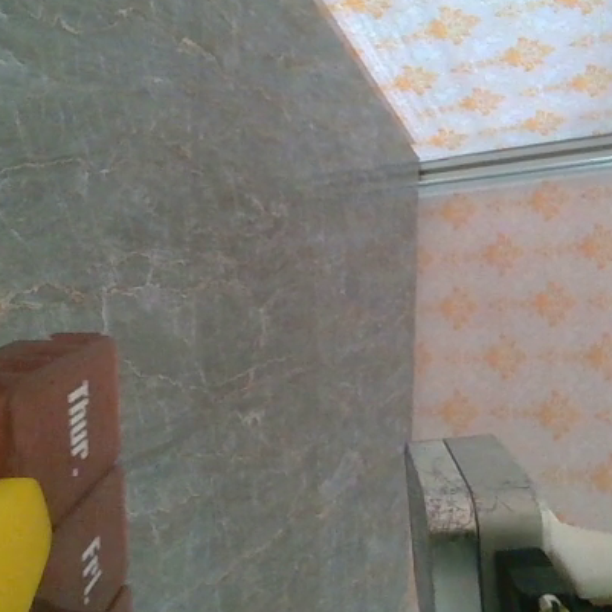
Lining the jaws up with the grey metal block @ 463,527 requires a translation of 0.023 m to the right and 0.016 m down.
Looking down the gripper's axis, the fingertips are behind the grey metal block @ 463,527 by 0.010 m.
